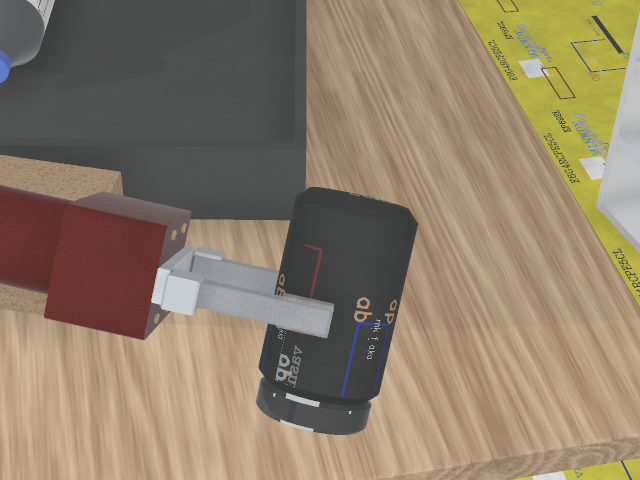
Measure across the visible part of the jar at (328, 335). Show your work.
Physical size ≈ 11.7 cm
Opposite edges: (307, 430), (360, 195)
Apparent size = √((360 − 307)² + (430 − 195)²) = 241 px
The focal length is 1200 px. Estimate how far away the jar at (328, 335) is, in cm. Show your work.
Depth = focal length × physical size / apparent size = 1200 × 11.7 / 241 = 58.3 cm
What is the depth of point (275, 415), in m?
0.584
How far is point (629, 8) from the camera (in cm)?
277.2
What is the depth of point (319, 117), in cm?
111.6
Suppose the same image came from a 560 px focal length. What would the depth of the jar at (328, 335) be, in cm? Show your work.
Depth = focal length × physical size / apparent size = 560 × 11.7 / 241 = 27.2 cm
